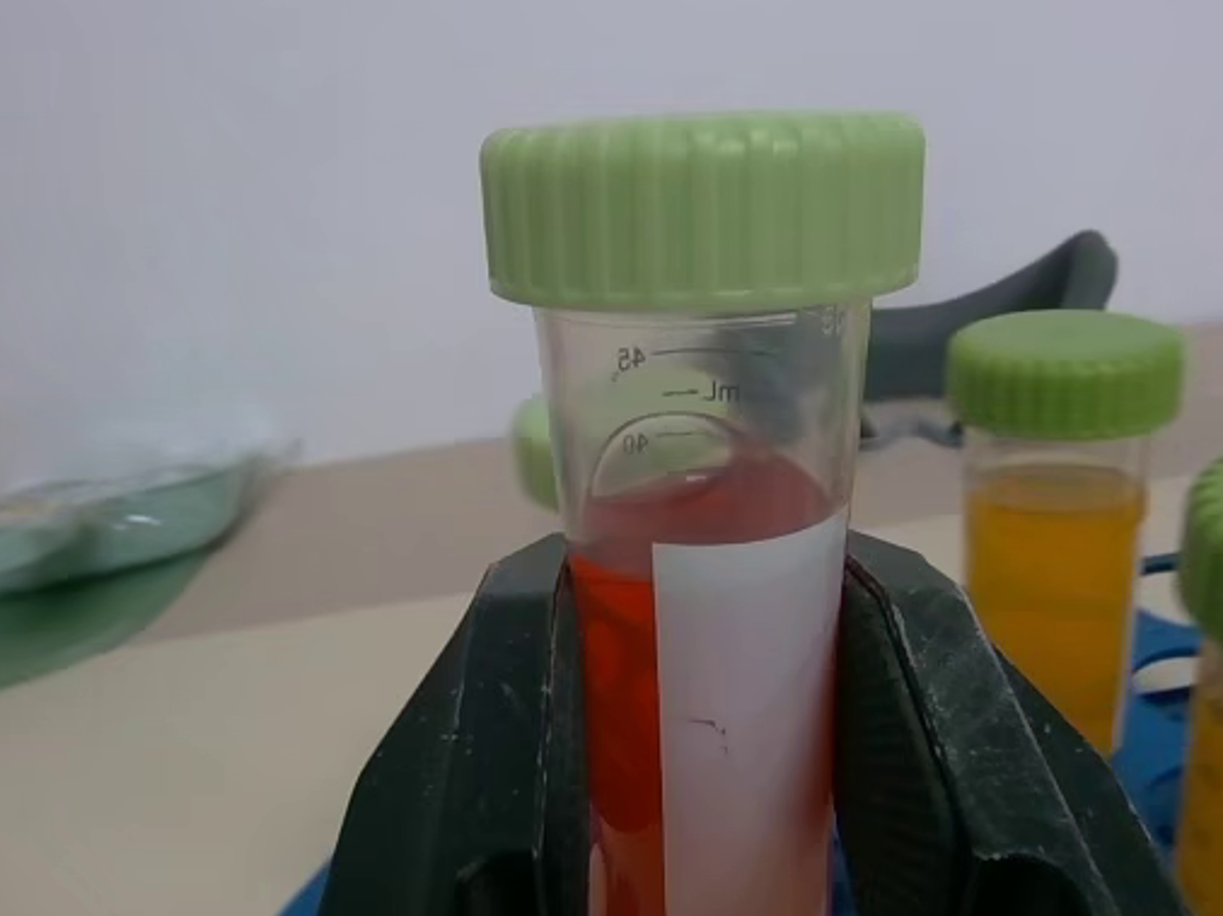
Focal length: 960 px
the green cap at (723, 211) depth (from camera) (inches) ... 2.5
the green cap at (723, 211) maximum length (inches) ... 1.3
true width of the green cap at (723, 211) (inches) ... 0.5
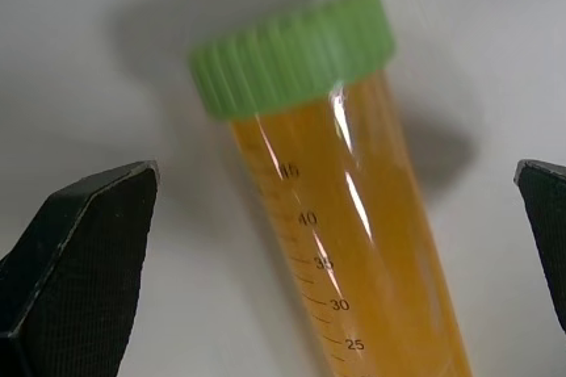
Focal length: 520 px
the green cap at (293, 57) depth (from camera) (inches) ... 3.3
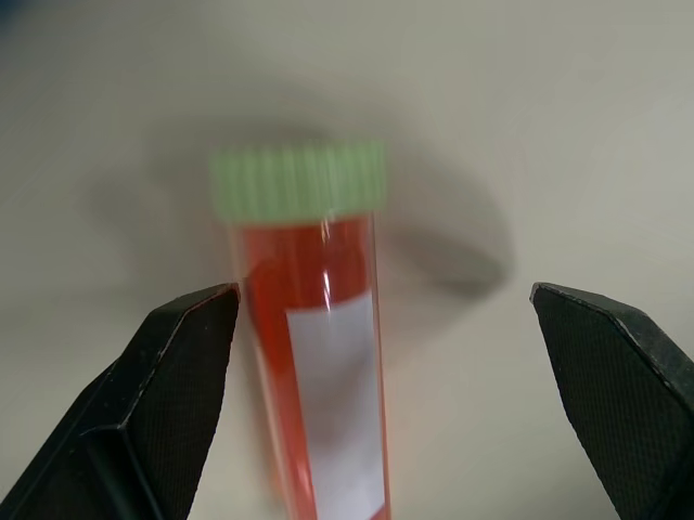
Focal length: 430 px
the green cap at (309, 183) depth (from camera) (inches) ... 3.1
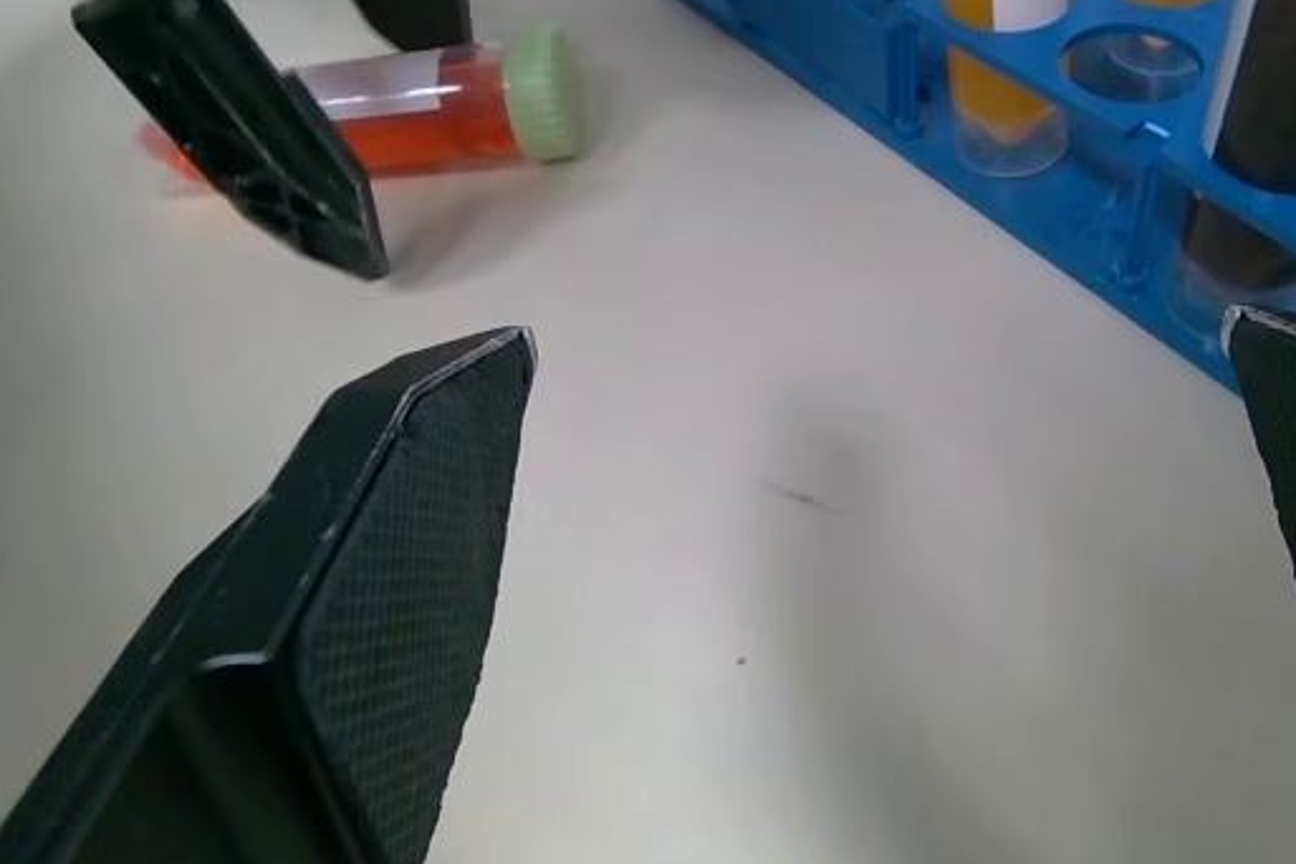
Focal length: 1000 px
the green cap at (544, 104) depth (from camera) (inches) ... 10.0
